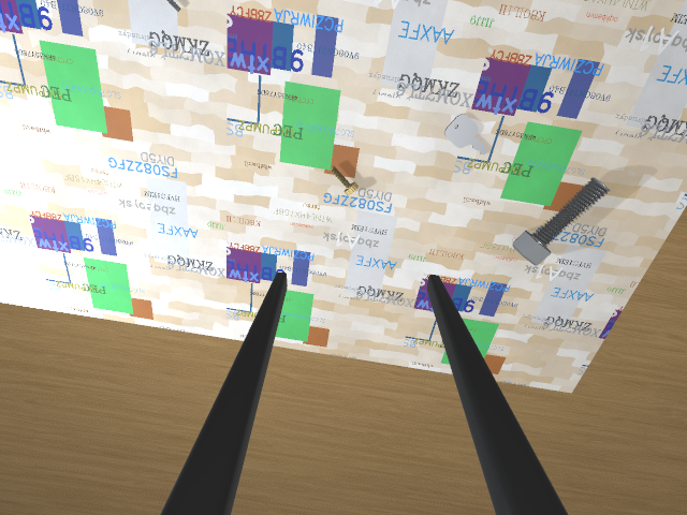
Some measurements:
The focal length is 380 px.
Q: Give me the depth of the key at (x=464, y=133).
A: Its depth is about 13.4 inches.
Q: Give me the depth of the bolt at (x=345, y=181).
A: Its depth is about 14.2 inches.
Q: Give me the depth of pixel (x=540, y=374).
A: Its depth is about 18.4 inches.
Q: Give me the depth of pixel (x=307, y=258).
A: Its depth is about 16.3 inches.
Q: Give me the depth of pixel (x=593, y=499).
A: Its depth is about 65.6 inches.
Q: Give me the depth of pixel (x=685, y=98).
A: Its depth is about 12.5 inches.
